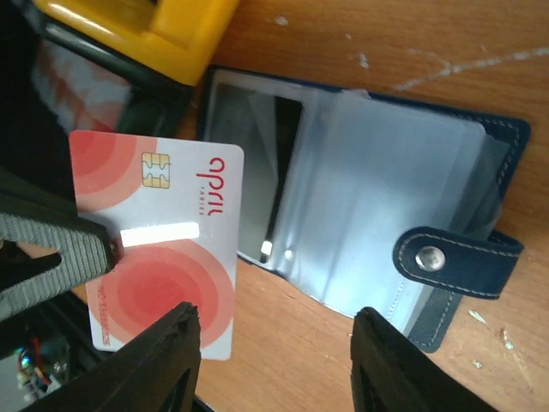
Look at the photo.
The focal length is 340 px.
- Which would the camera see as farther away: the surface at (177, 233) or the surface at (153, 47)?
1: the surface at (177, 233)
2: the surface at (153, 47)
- 2
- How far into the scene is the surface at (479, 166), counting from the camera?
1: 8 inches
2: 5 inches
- 2
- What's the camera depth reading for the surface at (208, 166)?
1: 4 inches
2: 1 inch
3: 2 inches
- 1
